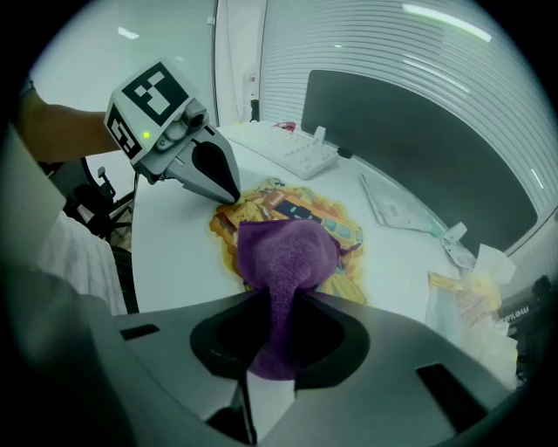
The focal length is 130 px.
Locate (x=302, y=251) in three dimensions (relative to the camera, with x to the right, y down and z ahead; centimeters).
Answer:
(2.1, 2.7, 12.1)

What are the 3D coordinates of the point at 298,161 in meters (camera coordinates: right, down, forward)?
(0.039, -0.132, 0.267)

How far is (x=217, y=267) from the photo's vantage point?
13.8 cm

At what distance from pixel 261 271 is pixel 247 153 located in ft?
1.07

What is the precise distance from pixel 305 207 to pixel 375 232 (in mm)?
126

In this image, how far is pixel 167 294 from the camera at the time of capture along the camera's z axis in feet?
0.36

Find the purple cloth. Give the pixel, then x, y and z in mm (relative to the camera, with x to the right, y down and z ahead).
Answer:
(287, 254), at (6, 29, 119)

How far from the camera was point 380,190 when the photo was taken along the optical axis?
0.859 ft

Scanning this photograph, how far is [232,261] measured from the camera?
0.475 feet

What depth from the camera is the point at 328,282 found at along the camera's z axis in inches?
5.40

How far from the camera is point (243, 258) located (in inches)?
5.36

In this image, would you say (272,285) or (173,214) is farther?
(173,214)

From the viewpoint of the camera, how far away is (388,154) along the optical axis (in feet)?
0.94

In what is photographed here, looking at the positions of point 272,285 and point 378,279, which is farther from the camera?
point 378,279

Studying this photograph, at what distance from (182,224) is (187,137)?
12.1cm

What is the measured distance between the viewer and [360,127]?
0.31m

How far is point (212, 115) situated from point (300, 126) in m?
1.29

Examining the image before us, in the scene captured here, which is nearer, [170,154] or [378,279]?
[170,154]
